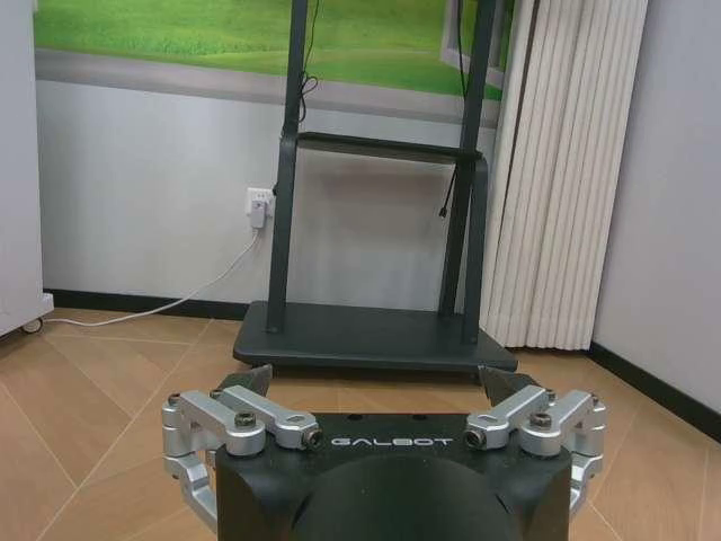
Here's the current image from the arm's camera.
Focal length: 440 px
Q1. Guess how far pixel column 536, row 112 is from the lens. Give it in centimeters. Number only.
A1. 124.7

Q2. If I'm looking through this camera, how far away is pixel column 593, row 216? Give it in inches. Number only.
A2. 51.7

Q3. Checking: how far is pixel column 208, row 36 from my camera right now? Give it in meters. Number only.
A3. 1.280

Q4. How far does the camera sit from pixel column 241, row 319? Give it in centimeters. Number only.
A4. 144.3

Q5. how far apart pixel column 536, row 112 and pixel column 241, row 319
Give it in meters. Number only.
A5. 1.094

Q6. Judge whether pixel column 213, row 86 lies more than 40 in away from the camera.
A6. Yes.

